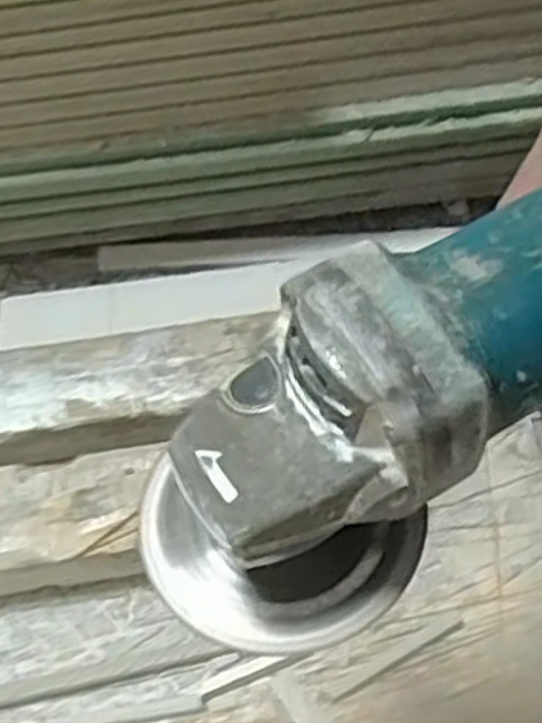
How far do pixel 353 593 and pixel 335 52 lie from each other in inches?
18.03

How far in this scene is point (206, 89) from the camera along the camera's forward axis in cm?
68.9

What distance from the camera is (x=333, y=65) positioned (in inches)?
26.82

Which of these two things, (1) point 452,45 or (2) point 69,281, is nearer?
(1) point 452,45

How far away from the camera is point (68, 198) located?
0.763 m

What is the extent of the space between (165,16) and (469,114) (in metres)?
0.221

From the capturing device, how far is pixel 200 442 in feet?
0.954

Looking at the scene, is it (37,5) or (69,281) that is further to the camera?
(69,281)

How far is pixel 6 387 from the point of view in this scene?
684 millimetres

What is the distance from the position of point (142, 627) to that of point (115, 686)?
4.1 cm

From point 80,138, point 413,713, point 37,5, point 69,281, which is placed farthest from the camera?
point 69,281

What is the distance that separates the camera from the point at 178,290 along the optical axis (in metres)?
0.813

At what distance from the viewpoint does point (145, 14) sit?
0.644 metres

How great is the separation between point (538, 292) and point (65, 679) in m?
0.441

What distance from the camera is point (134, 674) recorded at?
596 mm

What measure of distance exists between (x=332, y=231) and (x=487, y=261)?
1.669ft

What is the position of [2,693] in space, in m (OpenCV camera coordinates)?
(-0.169, 0.210, 0.598)

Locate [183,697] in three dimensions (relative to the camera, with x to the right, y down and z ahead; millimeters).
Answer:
(-55, 212, 584)

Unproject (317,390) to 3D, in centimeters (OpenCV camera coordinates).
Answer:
(1.3, 0.9, 27.3)

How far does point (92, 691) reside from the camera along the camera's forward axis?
0.593 m

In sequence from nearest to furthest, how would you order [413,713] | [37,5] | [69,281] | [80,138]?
[413,713] → [37,5] → [80,138] → [69,281]

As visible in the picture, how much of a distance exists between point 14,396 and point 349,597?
0.418 metres
